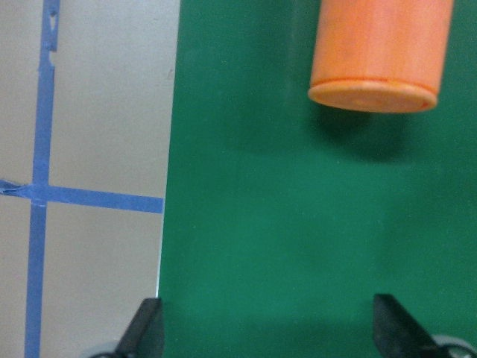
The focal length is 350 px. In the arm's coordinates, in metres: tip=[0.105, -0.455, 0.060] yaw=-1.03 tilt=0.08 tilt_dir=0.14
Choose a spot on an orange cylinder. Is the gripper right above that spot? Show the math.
Orange cylinder: at (380, 48)
Where the gripper would land: (265, 303)
Offset right in the image ~ 0.036 m
Offset up in the image ~ 0.101 m
Image right, in the arm's axes = (cos(yaw), sin(yaw)) = (cos(-1.03), sin(-1.03)) = (0.515, -0.857)
Image up, in the arm's axes = (-sin(yaw), cos(yaw)) = (0.857, 0.515)
Move = offset right * image right + offset up * image up = 0.036 * (0.515, -0.857) + 0.101 * (0.857, 0.515) = (0.105, 0.021) m
New position = tip + move = (0.105, -0.455) + (0.105, 0.021) = (0.210, -0.434) m
Length of the move = sqrt(0.105**2 + 0.021**2) = 0.107 m
Lined up (within 0.02 m)? 0.107 >= 0.02, so no
